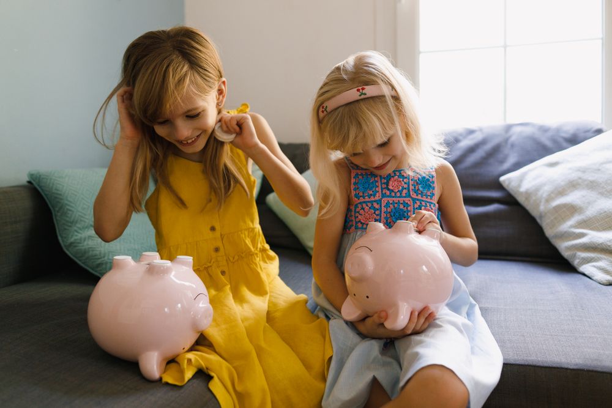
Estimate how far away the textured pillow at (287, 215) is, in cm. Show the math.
Edge pixels: (309, 169), (309, 254)
Real size: about 30.5 cm
Size in pixels = 254 - 169 = 85 px
Focal length: about 540 px
Depth = focal length * real size / size in pixels = 540 * 30.5 / 85 = 193.8 cm
